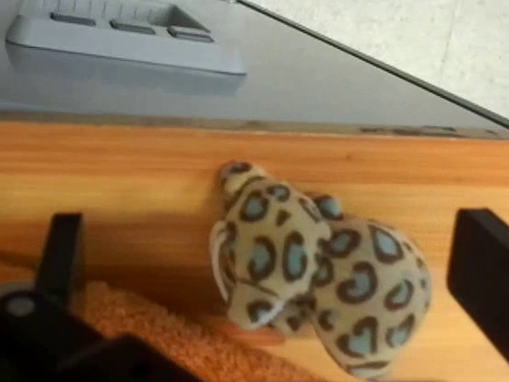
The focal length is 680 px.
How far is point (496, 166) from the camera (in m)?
0.221
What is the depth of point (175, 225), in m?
0.212
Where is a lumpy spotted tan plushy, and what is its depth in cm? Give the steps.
Pixel: (335, 276)
Edge pixels: (211, 231), (422, 320)
Size in pixels = sqrt((422 - 211)^2 + (320 - 231)^2) = 229 px
True size: about 6.3 cm
Distance from the camera = focal length * true size / size in pixels = 680 * 6.3 / 229 = 18.7 cm
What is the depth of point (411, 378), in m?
0.246
